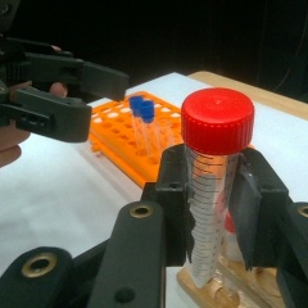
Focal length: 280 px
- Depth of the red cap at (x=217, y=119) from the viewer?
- Approx. 6.3 cm
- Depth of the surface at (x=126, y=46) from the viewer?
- Approx. 130.0 cm
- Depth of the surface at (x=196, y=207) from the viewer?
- Approx. 8.7 cm
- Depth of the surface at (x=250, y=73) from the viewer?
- Approx. 160.8 cm
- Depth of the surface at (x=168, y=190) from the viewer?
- Approx. 6.9 cm
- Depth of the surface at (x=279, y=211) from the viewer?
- Approx. 6.8 cm
